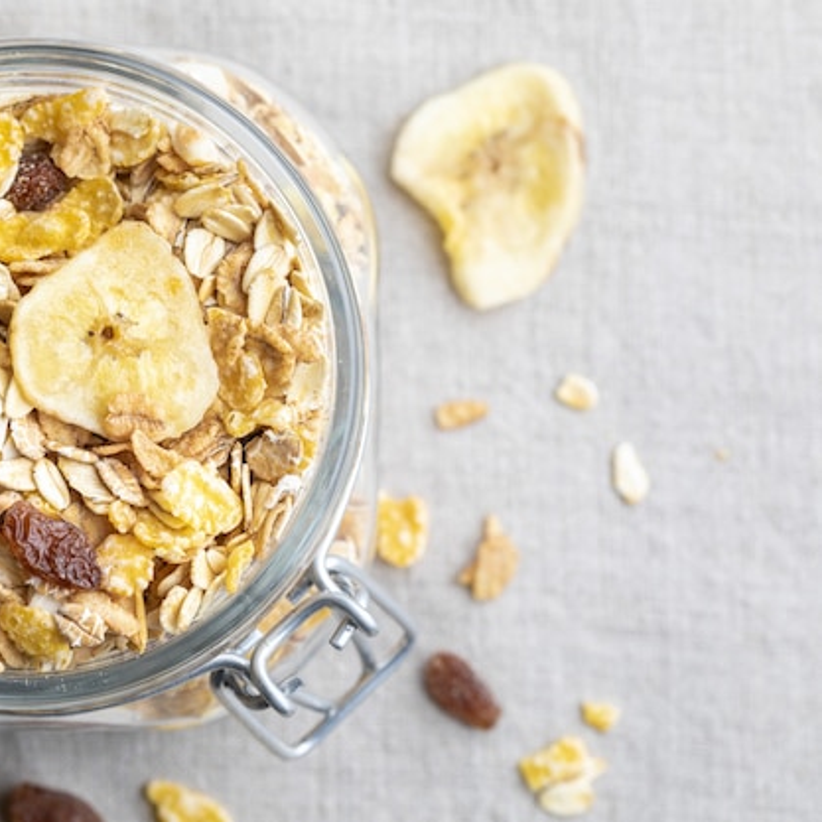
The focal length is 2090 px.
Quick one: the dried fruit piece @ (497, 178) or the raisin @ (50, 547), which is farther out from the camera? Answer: the dried fruit piece
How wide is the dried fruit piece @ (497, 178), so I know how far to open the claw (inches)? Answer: 1.3in
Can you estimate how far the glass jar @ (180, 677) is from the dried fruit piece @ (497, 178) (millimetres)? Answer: 124mm
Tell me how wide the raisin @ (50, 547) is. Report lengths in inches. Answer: 0.3in
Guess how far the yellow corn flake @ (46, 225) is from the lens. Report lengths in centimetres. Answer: 28.7cm
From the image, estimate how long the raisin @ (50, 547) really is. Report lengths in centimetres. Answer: 1.6cm
